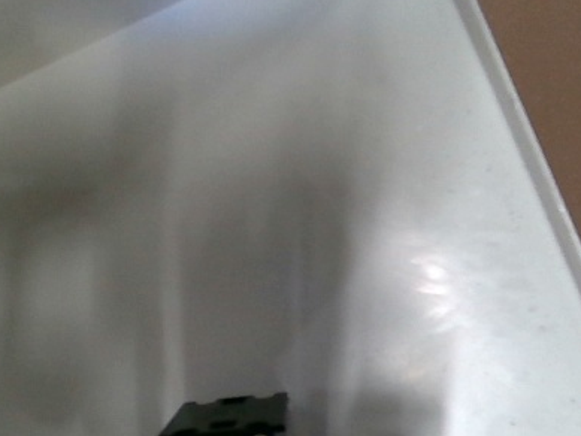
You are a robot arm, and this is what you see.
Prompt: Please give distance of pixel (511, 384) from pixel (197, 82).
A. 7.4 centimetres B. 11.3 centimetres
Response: B. 11.3 centimetres

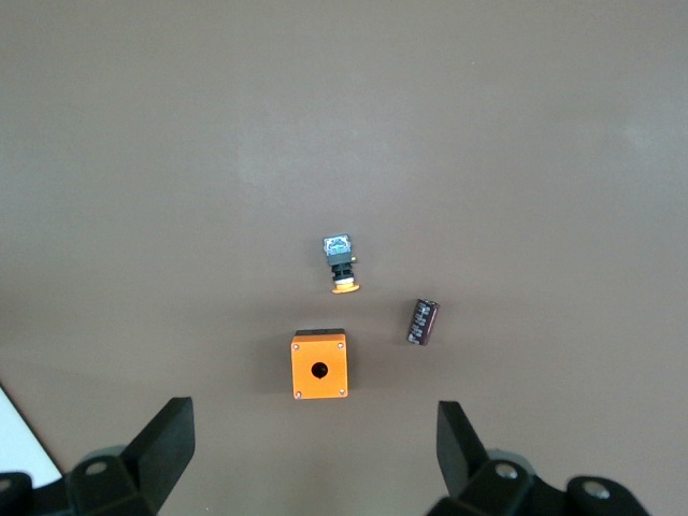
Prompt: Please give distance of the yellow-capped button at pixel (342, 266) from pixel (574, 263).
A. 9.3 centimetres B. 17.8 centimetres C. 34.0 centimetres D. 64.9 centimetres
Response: C. 34.0 centimetres

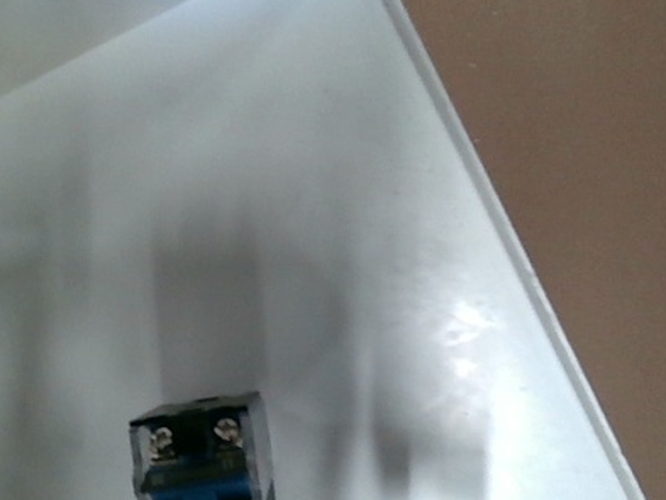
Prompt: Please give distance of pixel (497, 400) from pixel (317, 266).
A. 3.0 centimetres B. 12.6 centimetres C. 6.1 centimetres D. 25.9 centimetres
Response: C. 6.1 centimetres

